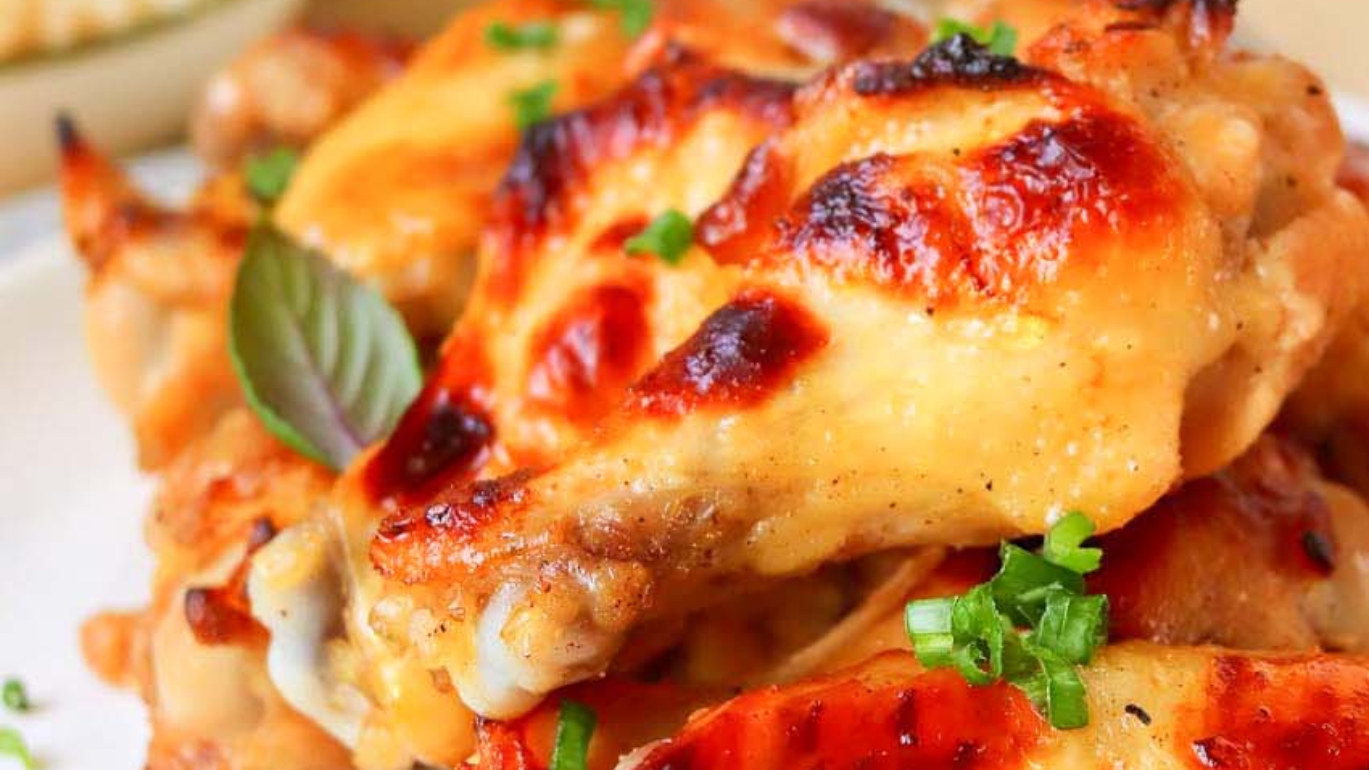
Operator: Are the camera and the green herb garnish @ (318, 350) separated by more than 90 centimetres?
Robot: no
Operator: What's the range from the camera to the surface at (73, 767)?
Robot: ~44.2 centimetres
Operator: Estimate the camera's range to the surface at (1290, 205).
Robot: ~42.3 centimetres
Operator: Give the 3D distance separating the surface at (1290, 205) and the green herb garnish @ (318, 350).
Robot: ~10.3 centimetres
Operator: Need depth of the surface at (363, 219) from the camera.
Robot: ~47.2 centimetres
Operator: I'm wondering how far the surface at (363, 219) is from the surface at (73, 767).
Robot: ~6.7 centimetres
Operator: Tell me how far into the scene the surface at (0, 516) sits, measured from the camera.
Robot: ~48.9 centimetres
